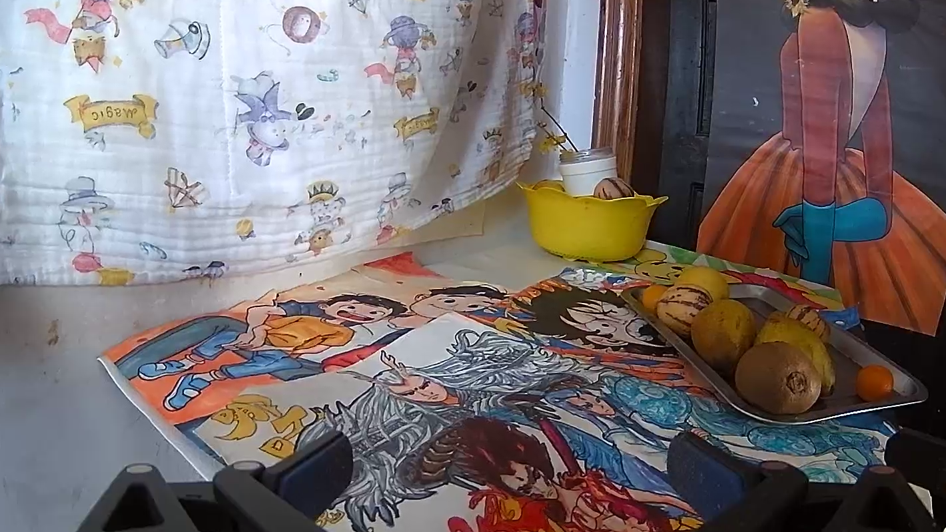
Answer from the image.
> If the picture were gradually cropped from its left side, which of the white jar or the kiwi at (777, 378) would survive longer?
the kiwi
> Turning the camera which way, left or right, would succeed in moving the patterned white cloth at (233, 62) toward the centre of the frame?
left
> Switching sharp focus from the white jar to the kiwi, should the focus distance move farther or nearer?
nearer
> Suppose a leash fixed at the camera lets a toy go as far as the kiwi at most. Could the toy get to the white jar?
no
